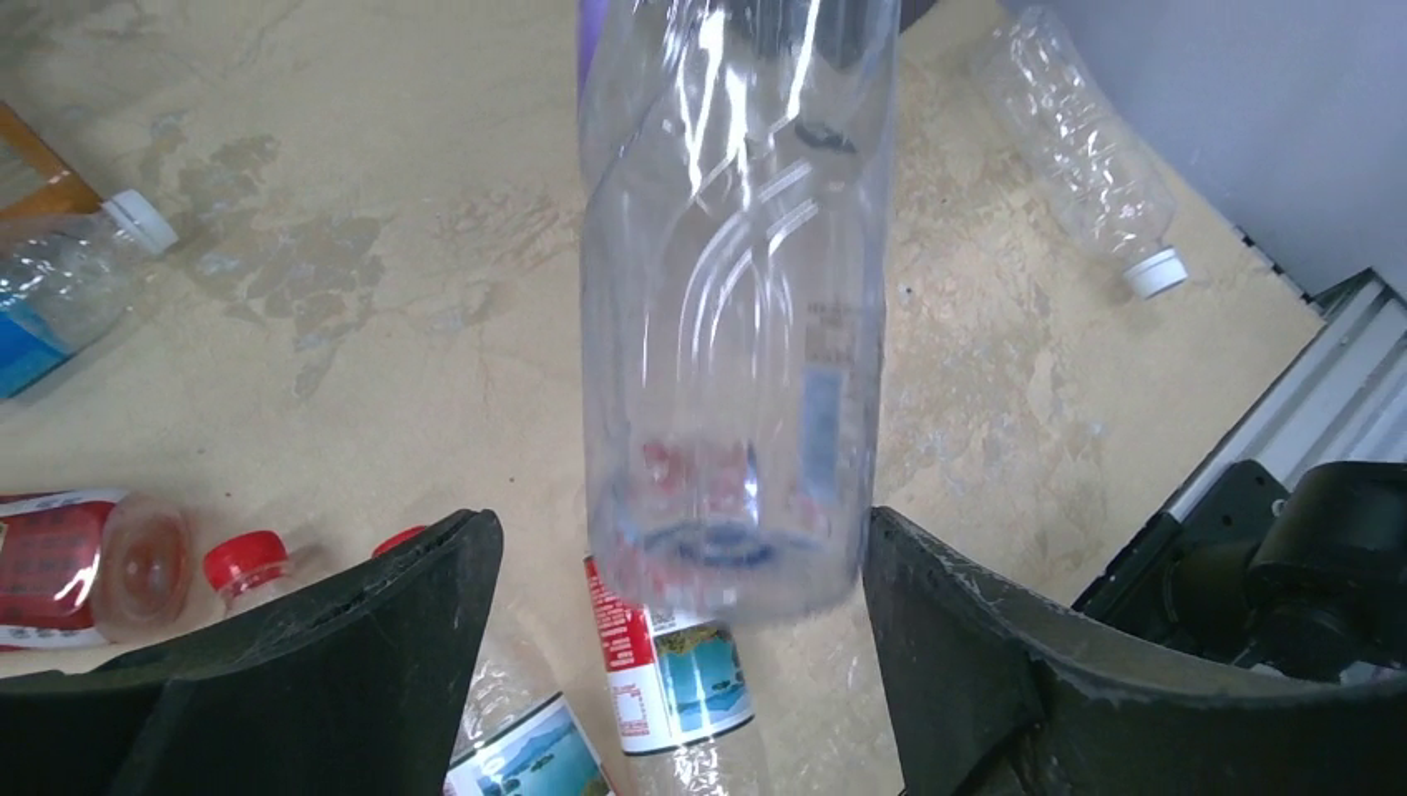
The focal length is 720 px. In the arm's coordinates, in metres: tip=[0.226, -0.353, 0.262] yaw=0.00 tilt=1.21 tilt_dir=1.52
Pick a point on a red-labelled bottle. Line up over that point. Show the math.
Red-labelled bottle: pixel (95, 543)
Spot straight below the gripper: (635, 603)
Offset right in the image ~ -0.223 m
Offset up in the image ~ 0.019 m
Image right, in the arm's axes = (cos(yaw), sin(yaw)) = (cos(0.00), sin(0.00)) = (1.000, 0.000)
Image up, in the arm's axes = (-sin(yaw), cos(yaw)) = (0.000, 1.000)
Move = offset right * image right + offset up * image up = -0.223 * (1.000, 0.000) + 0.019 * (0.000, 1.000) = (-0.223, 0.019) m
Target = tip + move = (0.226, -0.353) + (-0.223, 0.019) = (0.003, -0.334) m
Distance to move = sqrt((-0.223)**2 + 0.019**2) = 0.224 m
Lined up already (within 0.02 m)? 0.224 >= 0.02, so no
